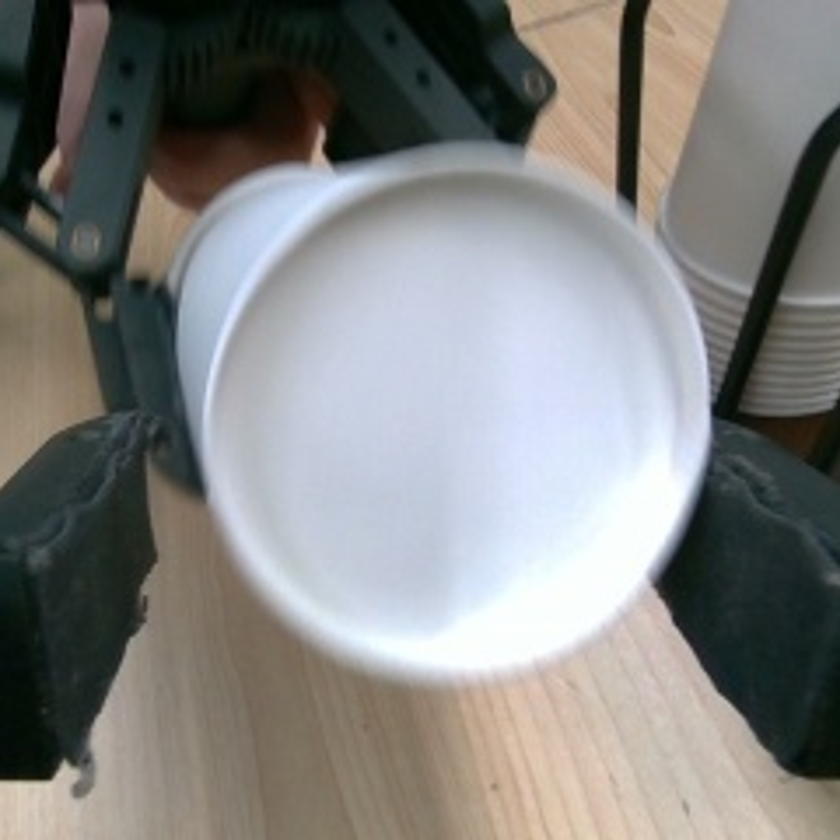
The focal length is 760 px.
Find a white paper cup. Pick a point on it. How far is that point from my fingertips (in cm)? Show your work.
Where the fingertips would meet: at (394, 463), depth ≈ 11.2 cm
White paper cup: at (442, 362), depth ≈ 9.4 cm
Forward = object depth − fingertip depth = 9.4 − 11.2 = -1.8 cm
Right of the fingertips ≈ 0.4 cm
Down from the fingertips ≈ -1.4 cm
Distance = √(forward² + right² + down²) = √((-1.8)² + 0.4² + (-1.4)²) = 2.3 cm
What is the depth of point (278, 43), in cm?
14.8
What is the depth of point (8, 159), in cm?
13.3
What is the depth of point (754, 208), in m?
0.192
